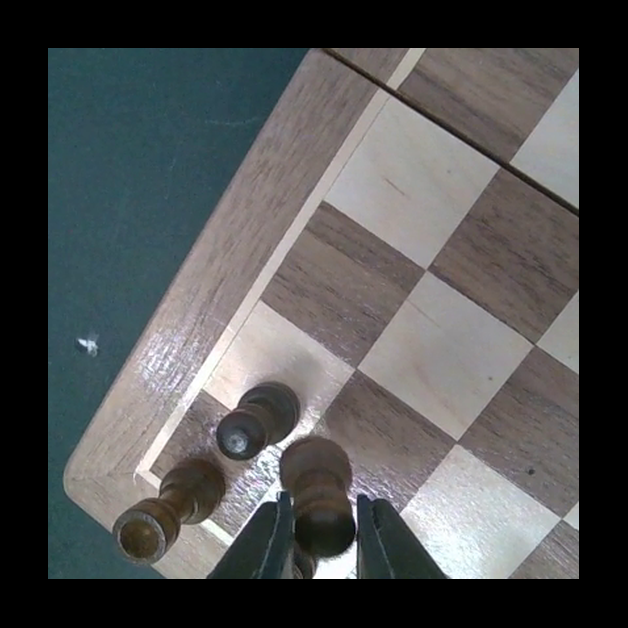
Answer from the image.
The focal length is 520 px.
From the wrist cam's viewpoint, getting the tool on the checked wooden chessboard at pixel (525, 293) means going up.
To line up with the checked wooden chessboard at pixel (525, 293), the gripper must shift right.
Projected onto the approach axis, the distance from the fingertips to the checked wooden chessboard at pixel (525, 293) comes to 4.2 cm.
